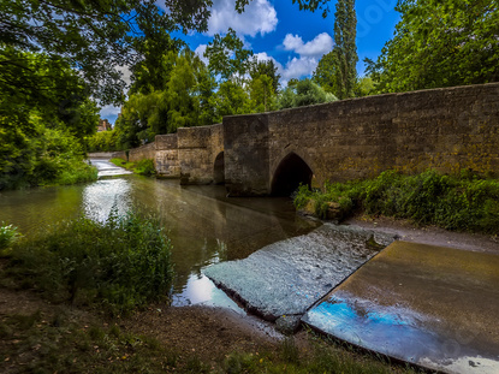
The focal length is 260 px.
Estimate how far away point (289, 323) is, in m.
3.035
